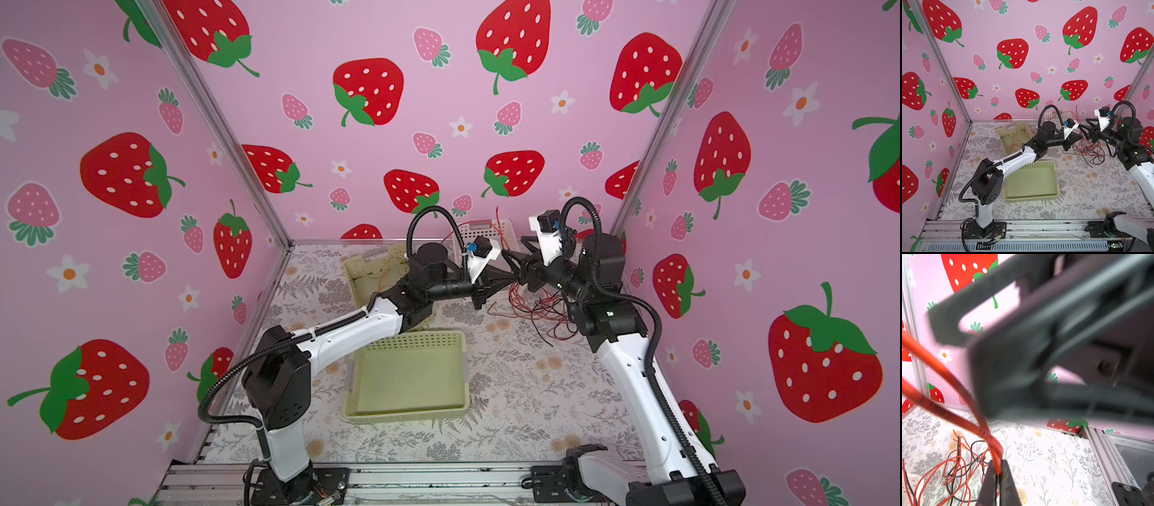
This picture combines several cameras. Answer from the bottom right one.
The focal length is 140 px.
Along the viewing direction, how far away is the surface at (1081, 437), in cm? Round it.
The depth is 61 centimetres.
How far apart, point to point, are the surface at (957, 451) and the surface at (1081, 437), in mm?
Best guess: 474 millimetres.
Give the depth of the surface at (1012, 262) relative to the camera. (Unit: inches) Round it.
3 inches or so.
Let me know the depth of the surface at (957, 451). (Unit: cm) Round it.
The camera is 40 centimetres from the surface at (957, 451).
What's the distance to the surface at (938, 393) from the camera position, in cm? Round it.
60 centimetres, roughly.
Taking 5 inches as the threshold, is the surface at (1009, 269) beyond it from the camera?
no
